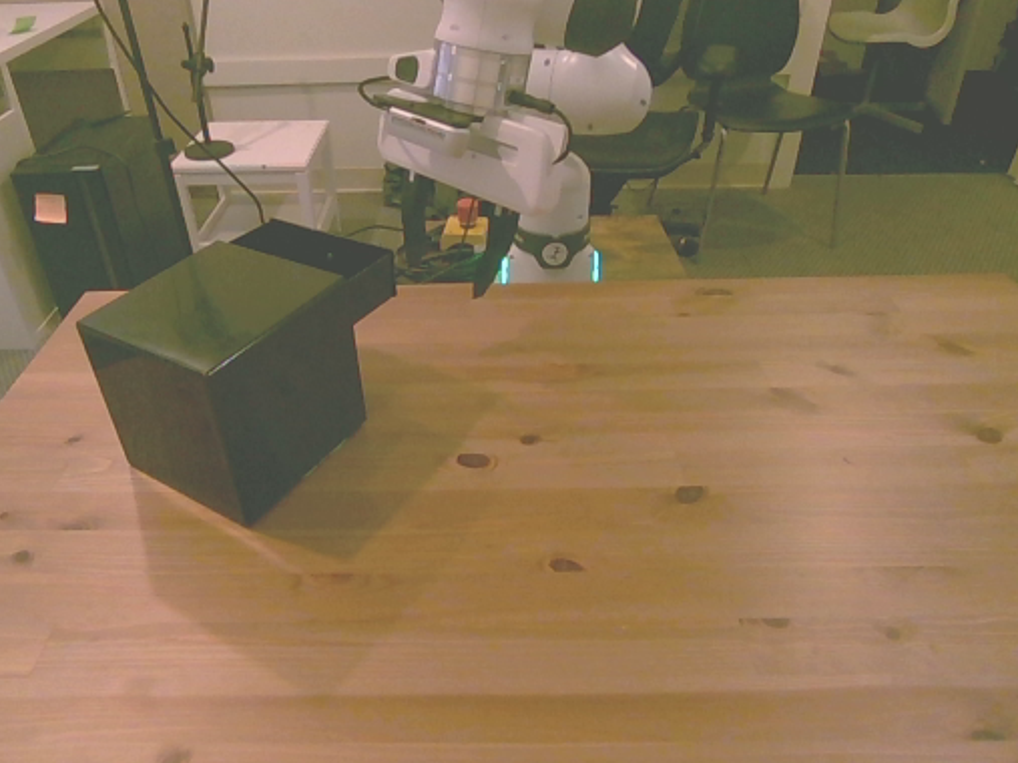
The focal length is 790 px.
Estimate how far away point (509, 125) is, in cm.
66.6
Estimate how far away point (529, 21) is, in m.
0.650
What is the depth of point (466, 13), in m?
0.642
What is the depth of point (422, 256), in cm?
80.5
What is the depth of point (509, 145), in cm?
67.3
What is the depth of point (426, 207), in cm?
77.8
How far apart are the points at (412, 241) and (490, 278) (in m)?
0.094
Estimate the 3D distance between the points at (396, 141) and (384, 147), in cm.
1.7
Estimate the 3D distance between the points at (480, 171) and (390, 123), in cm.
11.9
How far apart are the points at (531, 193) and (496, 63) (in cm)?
11.0
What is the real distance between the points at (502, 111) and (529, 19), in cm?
7.6
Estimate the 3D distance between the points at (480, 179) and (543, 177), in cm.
6.6
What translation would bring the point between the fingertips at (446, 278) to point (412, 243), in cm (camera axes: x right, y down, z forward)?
-3.4, -3.5, 0.6
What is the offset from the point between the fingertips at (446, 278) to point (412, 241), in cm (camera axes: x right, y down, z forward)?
-3.4, -3.7, 0.6
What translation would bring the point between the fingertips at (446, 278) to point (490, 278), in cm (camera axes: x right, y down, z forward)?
4.2, 0.3, -3.3
